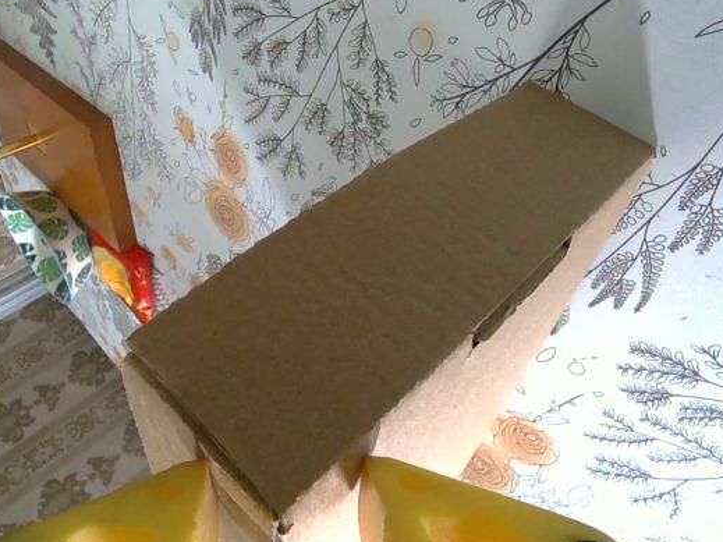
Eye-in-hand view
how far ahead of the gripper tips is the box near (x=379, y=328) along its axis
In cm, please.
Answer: 1.4
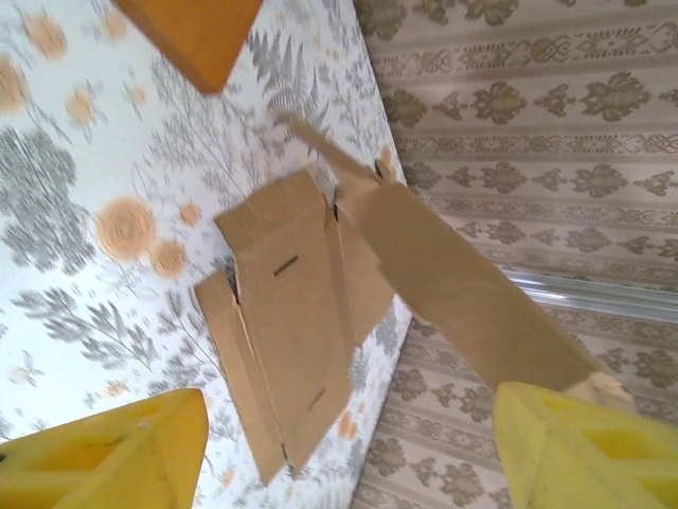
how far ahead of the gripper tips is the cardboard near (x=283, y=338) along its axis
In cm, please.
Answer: 28.5
